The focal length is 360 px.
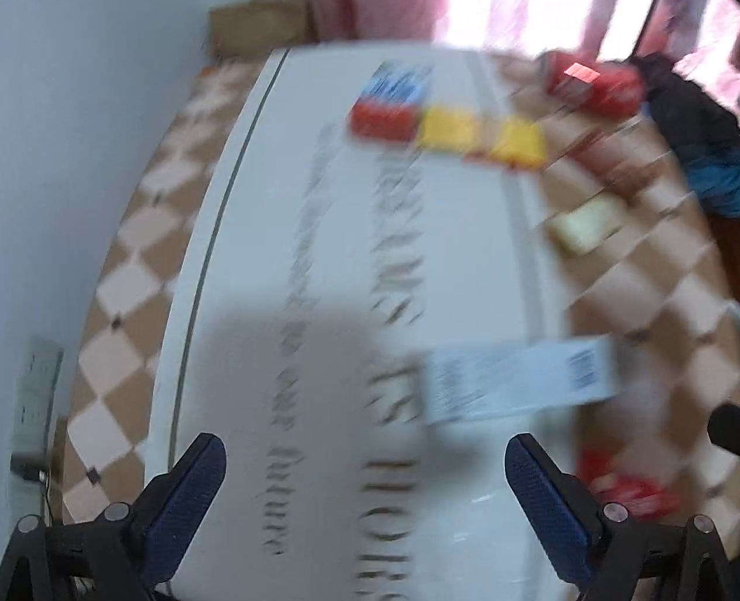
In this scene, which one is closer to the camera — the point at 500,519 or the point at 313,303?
the point at 500,519

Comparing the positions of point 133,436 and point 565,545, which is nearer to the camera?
point 565,545

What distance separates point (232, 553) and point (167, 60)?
100.9 centimetres

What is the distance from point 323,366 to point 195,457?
0.113m

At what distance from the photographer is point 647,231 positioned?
0.723ft

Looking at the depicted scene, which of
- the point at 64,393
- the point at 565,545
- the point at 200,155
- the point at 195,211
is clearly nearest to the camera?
the point at 565,545

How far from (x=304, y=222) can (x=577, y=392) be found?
0.639 feet

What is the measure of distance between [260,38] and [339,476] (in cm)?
109.4

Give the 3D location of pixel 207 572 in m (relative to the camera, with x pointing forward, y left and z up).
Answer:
(0.146, 0.094, -0.153)

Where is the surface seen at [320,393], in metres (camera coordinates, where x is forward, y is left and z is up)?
(0.188, 0.027, -0.050)

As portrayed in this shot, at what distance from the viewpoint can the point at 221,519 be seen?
0.160 meters

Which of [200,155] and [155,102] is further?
[155,102]

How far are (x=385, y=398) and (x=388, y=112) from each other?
19.8cm

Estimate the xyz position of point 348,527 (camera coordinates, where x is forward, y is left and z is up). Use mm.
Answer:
(157, 10, -115)

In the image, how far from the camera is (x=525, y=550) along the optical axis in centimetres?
14.3

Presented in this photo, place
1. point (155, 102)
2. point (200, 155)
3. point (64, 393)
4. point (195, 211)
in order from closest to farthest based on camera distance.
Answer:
point (195, 211) → point (200, 155) → point (64, 393) → point (155, 102)

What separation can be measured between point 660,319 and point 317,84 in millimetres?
364

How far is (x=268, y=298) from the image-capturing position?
21.5cm

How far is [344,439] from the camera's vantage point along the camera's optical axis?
0.177 meters

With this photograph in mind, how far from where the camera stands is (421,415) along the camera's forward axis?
18.0 cm

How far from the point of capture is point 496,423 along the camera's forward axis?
0.573ft

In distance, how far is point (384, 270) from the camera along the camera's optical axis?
217 millimetres

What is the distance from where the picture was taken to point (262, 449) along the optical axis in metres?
0.177
